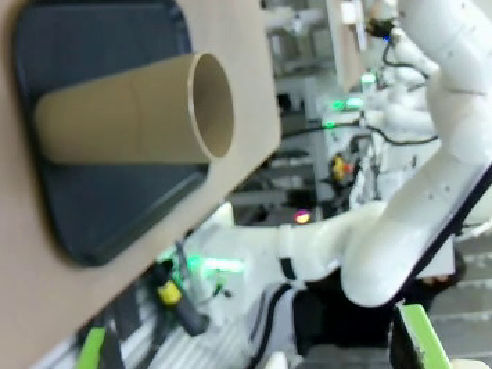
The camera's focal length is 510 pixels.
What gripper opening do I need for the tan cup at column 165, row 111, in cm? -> 7.1 centimetres
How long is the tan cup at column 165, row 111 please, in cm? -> 16.6 centimetres
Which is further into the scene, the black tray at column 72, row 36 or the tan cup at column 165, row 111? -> the black tray
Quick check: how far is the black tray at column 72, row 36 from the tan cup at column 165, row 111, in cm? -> 18.4 centimetres
